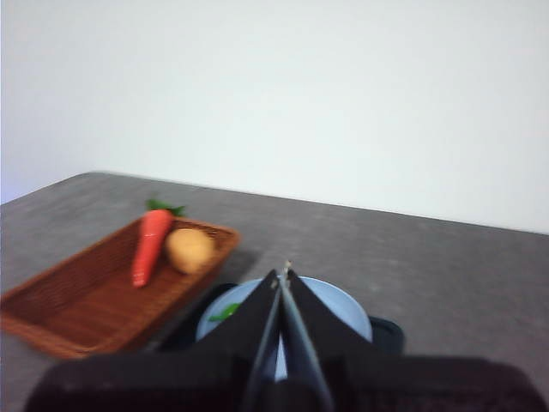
Estimate depth: the spot at 256,257. Reply in plain English.
The spot at 256,257 sits about 651 millimetres away.

Find the distance between the spot at 432,210 and the camera. Reply in plain English.
Close to 760 millimetres.

Which of the spot at 311,217 and the spot at 451,67 is the camera farther from? Reply in plain English.
Probably the spot at 311,217.

Please compute the straight-line distance between the spot at 536,173 and the spot at 311,217. Reply in plain English.
roughly 400 millimetres

distance camera the spot at 536,173
Reply in plain English.
It's about 663 millimetres away.

Measure how far the spot at 272,19 and the spot at 451,67 are from each other. Reply in plain English.
Roughly 329 millimetres.

